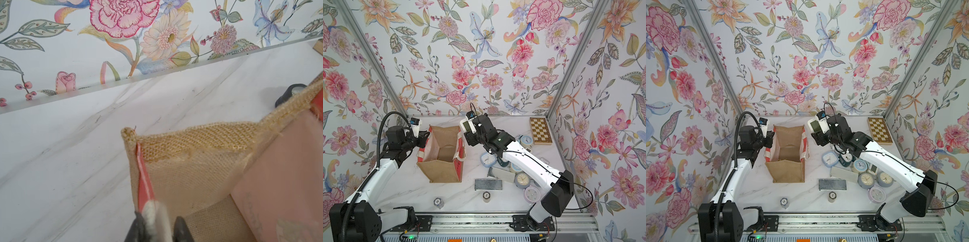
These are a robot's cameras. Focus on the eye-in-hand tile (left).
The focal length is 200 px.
Query: How much distance separates the camera from the whitish strap at 159,238?
[A] 8 cm [B] 4 cm
Result: [A]
